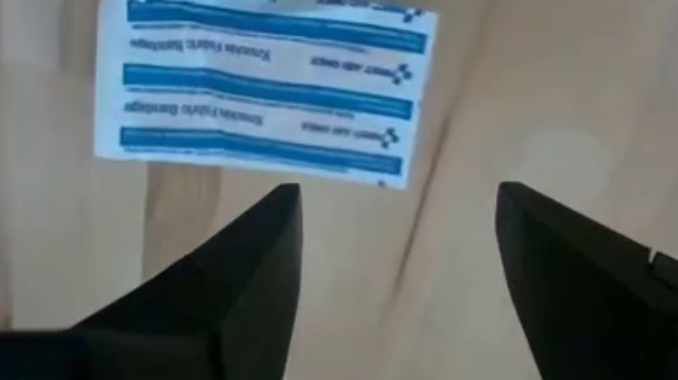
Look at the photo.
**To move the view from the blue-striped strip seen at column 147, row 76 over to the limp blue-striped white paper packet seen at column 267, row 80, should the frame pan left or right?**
Right.

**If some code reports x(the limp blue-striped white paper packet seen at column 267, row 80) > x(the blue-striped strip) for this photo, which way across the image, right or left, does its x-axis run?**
Right.

